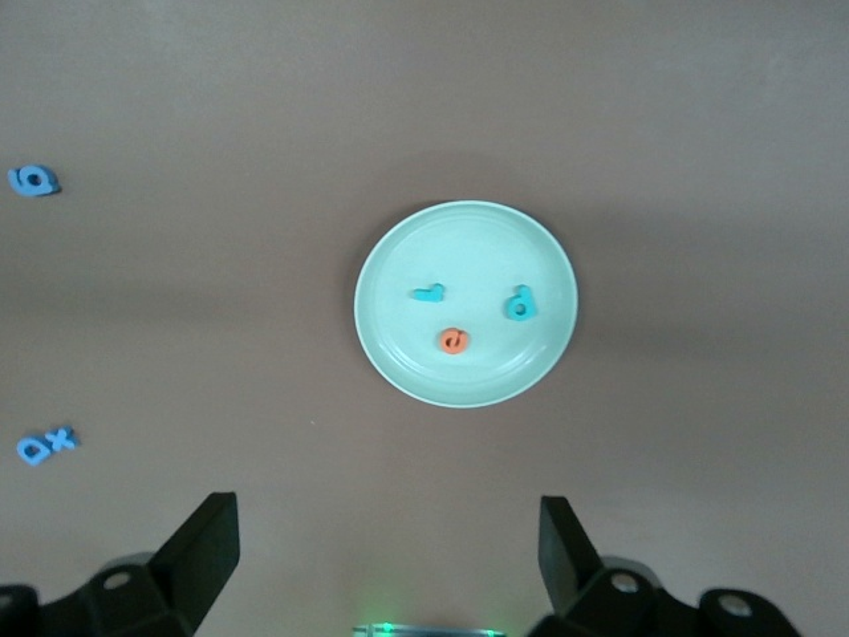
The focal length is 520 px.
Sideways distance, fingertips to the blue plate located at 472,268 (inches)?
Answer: It's 2 inches to the right.
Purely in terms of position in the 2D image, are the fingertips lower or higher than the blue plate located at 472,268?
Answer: The fingertips are lower in the 2D image.
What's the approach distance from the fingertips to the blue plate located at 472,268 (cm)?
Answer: About 31 centimeters.
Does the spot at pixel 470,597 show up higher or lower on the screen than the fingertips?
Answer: The spot at pixel 470,597 is lower in the picture.
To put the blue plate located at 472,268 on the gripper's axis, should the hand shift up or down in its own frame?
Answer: Go up.
